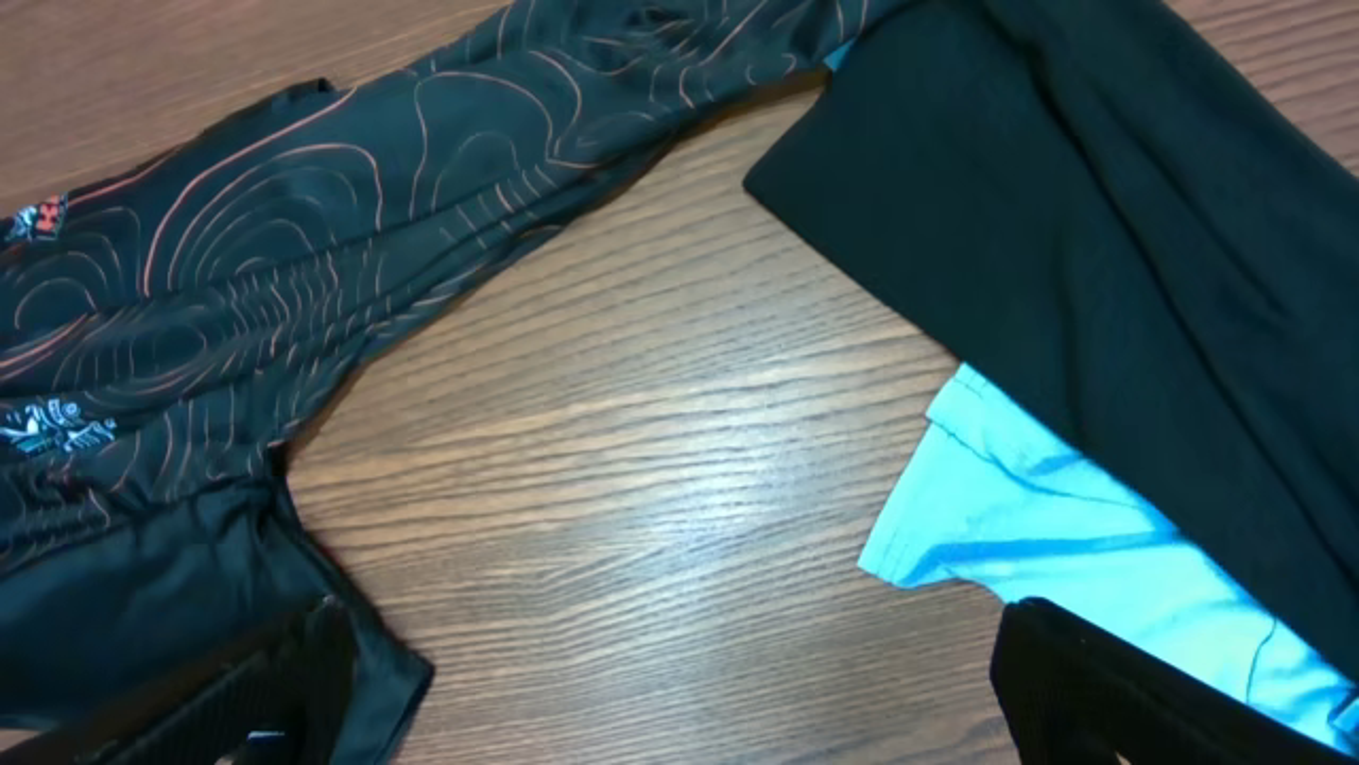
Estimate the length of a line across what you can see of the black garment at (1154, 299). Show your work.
Real size ≈ 16.0 cm
Edge pixels: (1052, 427), (1293, 127)
Apparent size = √((1293 − 1052)² + (427 − 127)²) = 385 px
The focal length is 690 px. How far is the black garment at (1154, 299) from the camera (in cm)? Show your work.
Distance = focal length × real size ÷ apparent size = 690 × 16.0 ÷ 385 = 28.7 cm
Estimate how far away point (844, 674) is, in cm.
28.5
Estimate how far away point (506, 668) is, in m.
0.31
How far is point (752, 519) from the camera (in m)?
0.31
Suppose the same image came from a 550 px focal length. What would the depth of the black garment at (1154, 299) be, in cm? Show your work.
Distance = focal length × real size ÷ apparent size = 550 × 16.0 ÷ 385 = 22.9 cm
